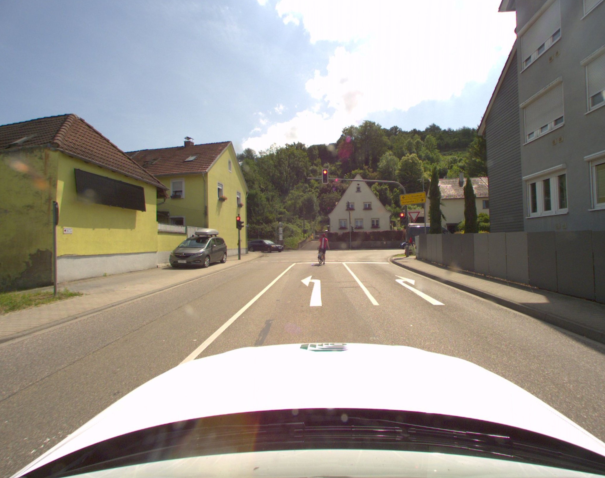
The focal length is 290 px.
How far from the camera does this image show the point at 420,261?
1454 cm

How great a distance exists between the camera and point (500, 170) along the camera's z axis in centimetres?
1323

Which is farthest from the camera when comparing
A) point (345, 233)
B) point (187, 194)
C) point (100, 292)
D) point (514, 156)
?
point (345, 233)

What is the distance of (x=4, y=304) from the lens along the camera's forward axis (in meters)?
6.95

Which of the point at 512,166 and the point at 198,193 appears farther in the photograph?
the point at 198,193

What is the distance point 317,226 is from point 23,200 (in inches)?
2224

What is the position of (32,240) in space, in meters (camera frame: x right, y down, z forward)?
(-9.03, 0.03, 10.21)

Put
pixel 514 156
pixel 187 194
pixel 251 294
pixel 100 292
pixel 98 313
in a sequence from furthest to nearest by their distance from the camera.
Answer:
1. pixel 187 194
2. pixel 514 156
3. pixel 100 292
4. pixel 251 294
5. pixel 98 313

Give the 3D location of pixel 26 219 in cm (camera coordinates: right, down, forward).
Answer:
(-933, -67, 1031)

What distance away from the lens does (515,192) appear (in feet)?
40.2

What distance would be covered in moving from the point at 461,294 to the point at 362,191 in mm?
39588

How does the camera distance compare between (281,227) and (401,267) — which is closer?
(401,267)

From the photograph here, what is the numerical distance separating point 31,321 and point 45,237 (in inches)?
225

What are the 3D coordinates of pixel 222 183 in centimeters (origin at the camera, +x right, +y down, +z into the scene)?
(-631, -439, 2328)

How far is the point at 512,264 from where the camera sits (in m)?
7.91

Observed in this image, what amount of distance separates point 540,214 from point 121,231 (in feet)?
52.8

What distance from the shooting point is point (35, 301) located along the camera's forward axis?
7.25 meters

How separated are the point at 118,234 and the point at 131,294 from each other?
562 cm

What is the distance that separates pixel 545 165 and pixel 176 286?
12732 mm

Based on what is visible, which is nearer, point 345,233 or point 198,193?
point 198,193

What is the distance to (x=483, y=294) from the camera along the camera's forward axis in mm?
6817

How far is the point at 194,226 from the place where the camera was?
21.0 metres

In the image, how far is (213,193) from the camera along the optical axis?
849 inches
